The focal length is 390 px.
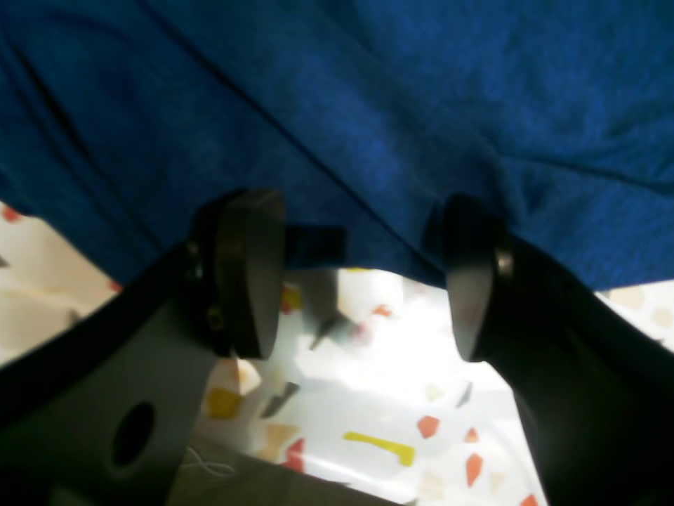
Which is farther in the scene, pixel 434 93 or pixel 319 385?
pixel 319 385

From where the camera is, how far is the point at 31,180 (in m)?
0.120

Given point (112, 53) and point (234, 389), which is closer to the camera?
point (112, 53)

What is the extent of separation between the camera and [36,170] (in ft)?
0.394

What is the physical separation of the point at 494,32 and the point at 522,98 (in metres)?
0.022

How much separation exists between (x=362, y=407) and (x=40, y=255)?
0.128m

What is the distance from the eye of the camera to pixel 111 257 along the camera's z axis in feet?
0.418

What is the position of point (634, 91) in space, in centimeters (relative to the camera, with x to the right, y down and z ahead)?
(10.1, -5.5, 12.4)

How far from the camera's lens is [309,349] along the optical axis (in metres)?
0.148

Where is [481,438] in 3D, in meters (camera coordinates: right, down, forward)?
(0.059, 0.075, 0.153)

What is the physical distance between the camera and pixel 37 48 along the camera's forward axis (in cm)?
12.0

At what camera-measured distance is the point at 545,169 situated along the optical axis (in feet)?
0.388

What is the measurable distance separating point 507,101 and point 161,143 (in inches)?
4.25

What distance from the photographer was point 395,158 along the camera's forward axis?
0.118m

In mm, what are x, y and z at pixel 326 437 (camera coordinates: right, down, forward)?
(-4, 70, 146)

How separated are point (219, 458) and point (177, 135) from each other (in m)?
0.114

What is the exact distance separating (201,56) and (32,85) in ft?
0.164

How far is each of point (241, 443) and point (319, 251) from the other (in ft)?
0.255

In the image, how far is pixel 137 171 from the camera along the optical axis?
0.403ft

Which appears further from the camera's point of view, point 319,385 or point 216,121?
point 319,385

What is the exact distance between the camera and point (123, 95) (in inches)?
4.66
